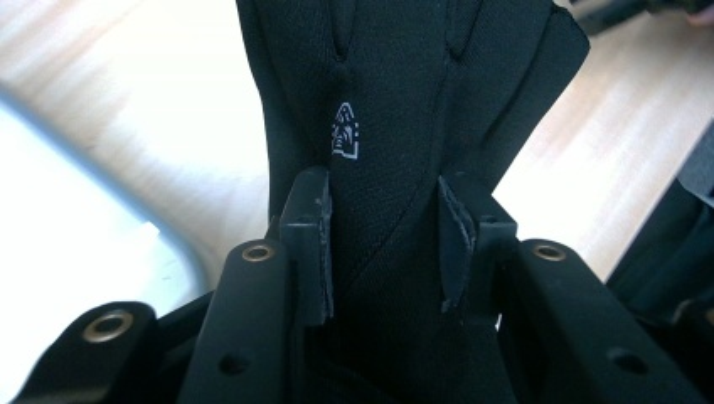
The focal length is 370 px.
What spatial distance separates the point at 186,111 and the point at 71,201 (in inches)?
3.93

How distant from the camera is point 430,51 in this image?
3.54 inches

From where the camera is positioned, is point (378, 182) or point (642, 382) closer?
point (642, 382)

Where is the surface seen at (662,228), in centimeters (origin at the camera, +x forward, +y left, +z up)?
(34.7, -29.2, -2.5)

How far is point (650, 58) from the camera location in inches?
12.14

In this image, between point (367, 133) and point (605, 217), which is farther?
point (605, 217)

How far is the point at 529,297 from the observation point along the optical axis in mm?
66

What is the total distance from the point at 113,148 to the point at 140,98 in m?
0.042

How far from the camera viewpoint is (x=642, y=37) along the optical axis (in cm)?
31.1

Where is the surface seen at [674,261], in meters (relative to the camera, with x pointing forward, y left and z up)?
(0.333, -0.292, -0.055)

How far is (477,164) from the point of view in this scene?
0.104 m

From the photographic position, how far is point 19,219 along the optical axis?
249mm

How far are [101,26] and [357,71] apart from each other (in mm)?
291

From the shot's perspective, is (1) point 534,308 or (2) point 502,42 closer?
(1) point 534,308

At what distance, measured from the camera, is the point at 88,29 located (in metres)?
0.277

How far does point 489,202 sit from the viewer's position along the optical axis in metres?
0.085

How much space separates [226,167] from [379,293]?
0.667ft

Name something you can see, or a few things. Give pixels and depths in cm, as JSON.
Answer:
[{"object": "small white logo", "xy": [346, 133], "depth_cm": 9.3}]
